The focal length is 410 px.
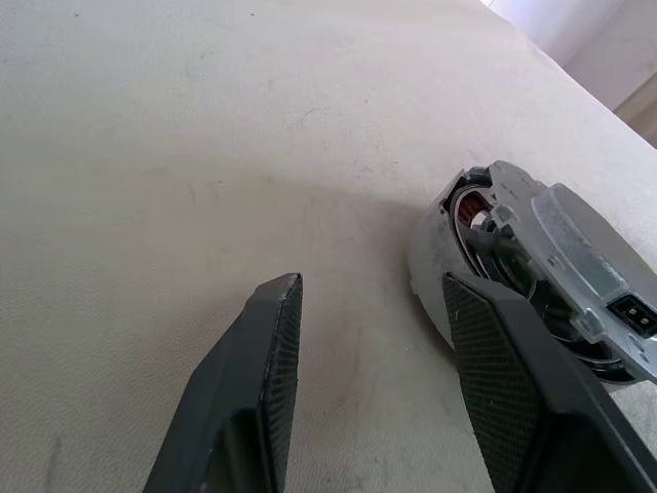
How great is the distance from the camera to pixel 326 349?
119mm

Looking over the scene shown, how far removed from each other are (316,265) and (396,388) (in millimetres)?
47

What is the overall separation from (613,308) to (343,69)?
0.662 ft

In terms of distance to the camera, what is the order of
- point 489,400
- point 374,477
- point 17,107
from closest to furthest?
1. point 489,400
2. point 374,477
3. point 17,107

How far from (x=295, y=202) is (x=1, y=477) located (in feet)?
0.370

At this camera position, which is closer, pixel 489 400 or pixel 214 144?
pixel 489 400

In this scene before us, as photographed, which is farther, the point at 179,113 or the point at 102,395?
the point at 179,113

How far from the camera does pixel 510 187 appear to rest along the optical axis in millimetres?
144

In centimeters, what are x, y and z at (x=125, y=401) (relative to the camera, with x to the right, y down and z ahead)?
(-4.7, 3.5, 9.2)

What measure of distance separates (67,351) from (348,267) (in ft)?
0.283

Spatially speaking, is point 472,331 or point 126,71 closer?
point 472,331

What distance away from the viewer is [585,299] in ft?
0.348

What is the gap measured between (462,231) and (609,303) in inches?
1.75

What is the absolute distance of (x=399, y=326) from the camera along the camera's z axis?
0.134 meters

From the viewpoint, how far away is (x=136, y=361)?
98 mm

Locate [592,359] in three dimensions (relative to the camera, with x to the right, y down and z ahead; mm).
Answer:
(71, 30, 109)

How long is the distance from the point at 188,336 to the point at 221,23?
0.192m

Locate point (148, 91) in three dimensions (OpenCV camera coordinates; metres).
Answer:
(-0.074, -0.064, 0.165)

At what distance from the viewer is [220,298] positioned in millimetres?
117

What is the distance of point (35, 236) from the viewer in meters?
0.107

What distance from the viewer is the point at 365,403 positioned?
0.374 feet

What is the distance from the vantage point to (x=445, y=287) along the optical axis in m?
0.112

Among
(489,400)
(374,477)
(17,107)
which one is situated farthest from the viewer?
(17,107)
